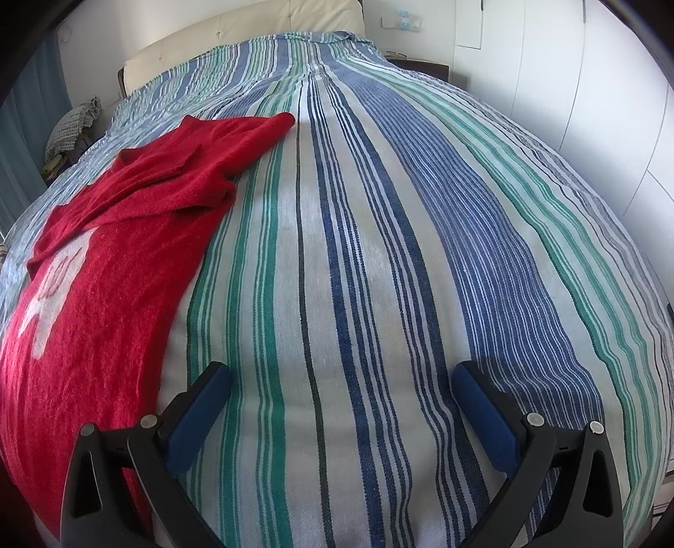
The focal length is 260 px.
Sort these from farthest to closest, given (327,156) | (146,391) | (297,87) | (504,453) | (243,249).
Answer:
(297,87) → (327,156) → (243,249) → (146,391) → (504,453)

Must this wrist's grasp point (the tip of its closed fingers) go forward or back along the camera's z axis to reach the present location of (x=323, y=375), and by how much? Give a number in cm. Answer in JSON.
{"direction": "back", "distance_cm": 3.6}

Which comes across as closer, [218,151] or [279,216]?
[279,216]

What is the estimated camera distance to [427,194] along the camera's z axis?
138 millimetres

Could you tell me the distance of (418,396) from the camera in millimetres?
88

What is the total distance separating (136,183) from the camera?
0.173 metres

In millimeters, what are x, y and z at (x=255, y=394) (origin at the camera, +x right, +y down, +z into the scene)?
(-33, 42, 93)

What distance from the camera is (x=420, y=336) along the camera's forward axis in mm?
97

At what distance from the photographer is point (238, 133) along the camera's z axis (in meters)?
0.217

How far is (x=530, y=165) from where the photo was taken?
0.514 ft

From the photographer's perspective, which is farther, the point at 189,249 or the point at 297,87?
the point at 297,87

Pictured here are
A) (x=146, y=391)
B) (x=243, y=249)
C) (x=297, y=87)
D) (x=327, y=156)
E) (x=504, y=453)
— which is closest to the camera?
(x=504, y=453)

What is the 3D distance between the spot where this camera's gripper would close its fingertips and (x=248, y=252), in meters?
0.074

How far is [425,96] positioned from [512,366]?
32.5 centimetres

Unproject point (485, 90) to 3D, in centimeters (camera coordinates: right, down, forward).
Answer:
(84.7, -114.5, 99.8)

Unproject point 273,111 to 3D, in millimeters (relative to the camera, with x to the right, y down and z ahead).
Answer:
(-84, -224, 268)

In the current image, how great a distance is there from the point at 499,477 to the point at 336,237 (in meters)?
0.131

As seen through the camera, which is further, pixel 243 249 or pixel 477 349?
pixel 243 249

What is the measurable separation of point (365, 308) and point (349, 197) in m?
0.071

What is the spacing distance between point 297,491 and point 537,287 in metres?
0.136

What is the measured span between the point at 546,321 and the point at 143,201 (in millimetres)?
282

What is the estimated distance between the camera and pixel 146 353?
0.313ft

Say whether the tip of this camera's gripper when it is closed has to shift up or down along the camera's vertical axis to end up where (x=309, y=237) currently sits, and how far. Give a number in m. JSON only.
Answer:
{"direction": "up", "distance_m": 0.062}

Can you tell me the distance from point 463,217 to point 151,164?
0.289 meters

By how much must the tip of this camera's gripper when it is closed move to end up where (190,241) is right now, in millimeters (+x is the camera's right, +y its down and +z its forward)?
(-90, -64, 7)

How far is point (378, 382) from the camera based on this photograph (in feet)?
0.298

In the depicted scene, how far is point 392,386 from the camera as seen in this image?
9.0cm
